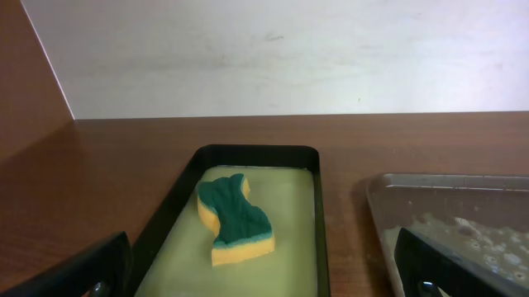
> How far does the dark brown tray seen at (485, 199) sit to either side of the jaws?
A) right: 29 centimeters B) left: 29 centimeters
A
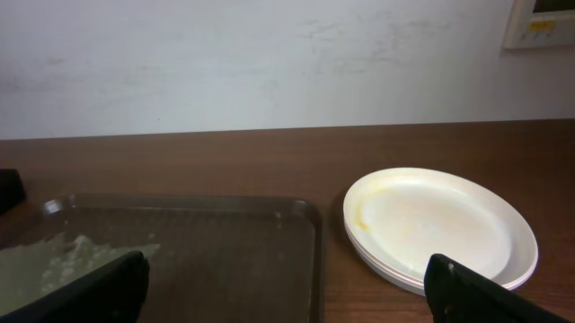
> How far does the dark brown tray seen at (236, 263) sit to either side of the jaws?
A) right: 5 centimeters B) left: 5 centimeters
B
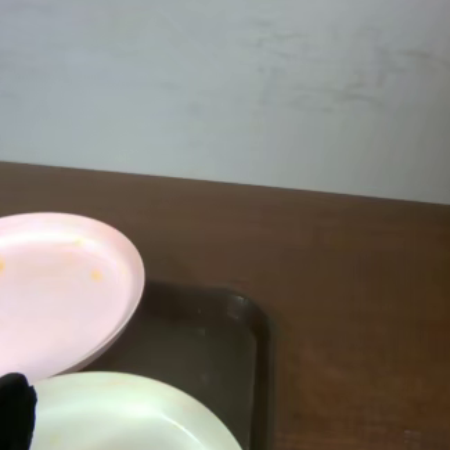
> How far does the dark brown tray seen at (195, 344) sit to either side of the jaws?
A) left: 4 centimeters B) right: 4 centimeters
A
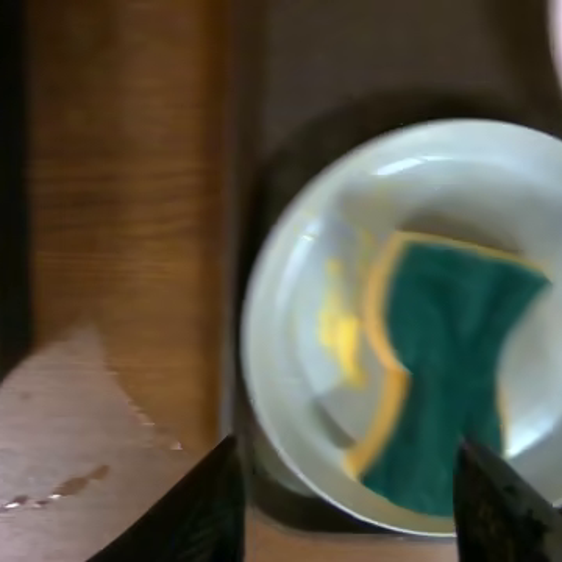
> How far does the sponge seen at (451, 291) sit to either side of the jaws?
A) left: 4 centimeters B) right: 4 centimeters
B
